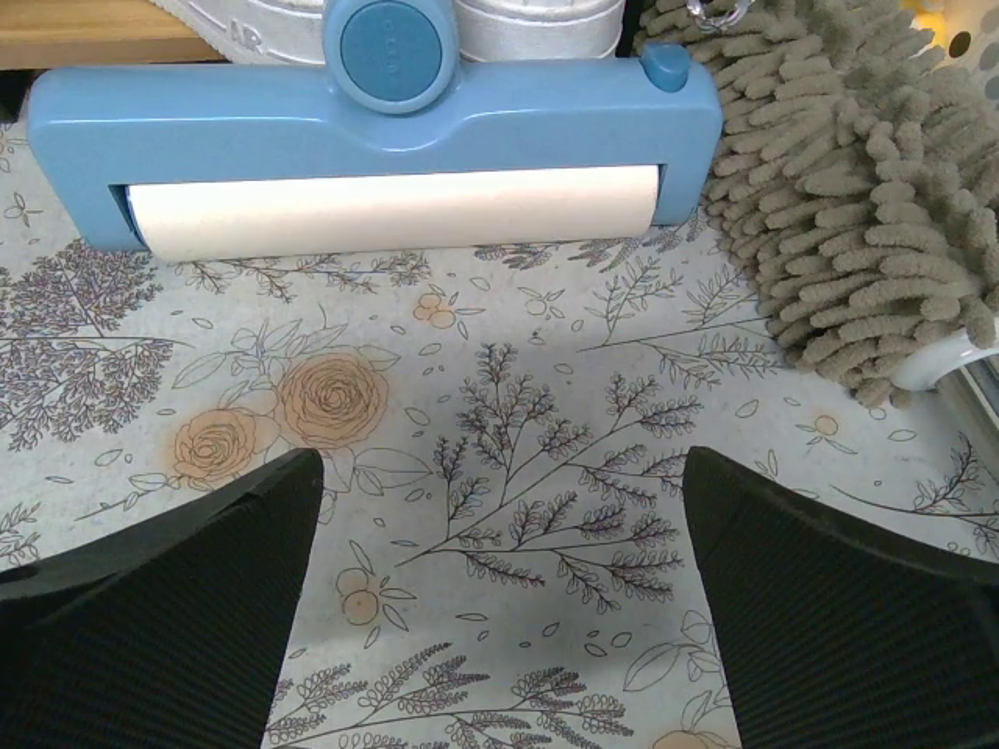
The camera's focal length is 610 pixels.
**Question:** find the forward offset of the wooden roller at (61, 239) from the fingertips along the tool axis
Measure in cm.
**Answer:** not in frame

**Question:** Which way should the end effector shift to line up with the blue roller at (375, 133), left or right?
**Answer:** left

